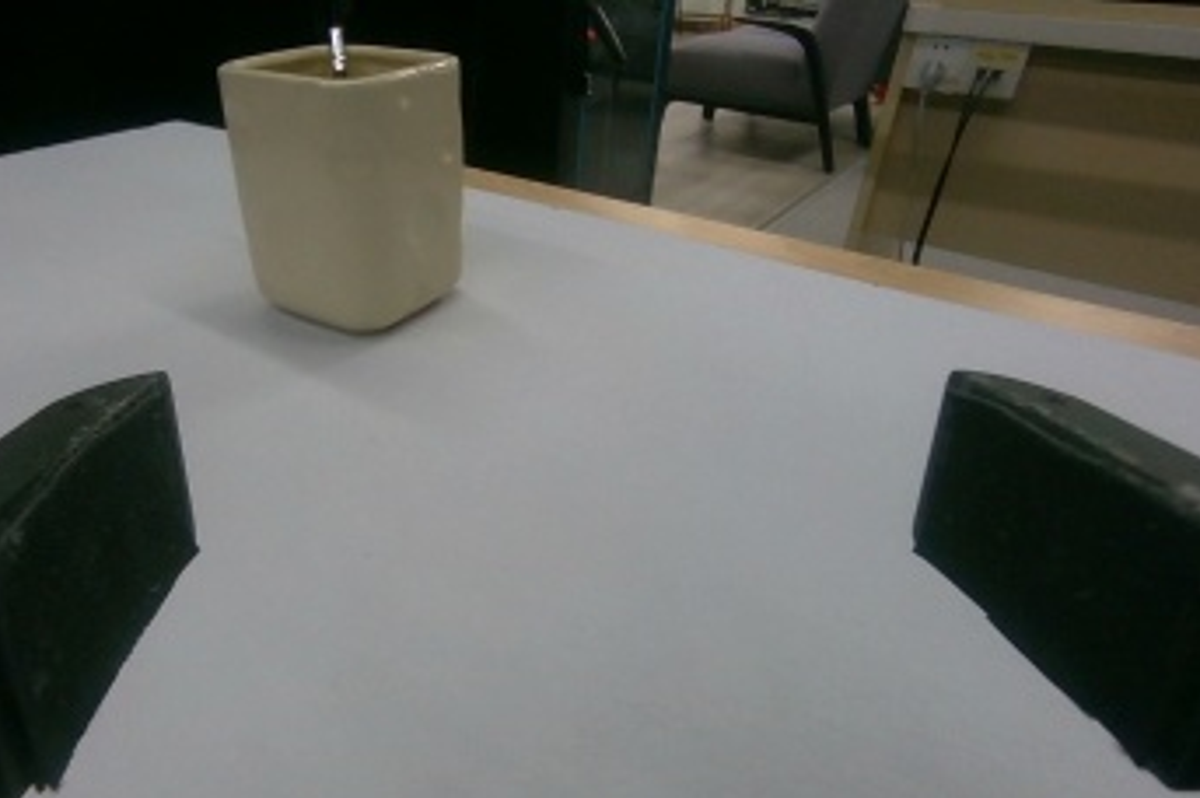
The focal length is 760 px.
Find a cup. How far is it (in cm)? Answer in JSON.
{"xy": [348, 145], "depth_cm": 29.3}
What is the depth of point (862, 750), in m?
0.175
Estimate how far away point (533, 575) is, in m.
0.223
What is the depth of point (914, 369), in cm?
32.5
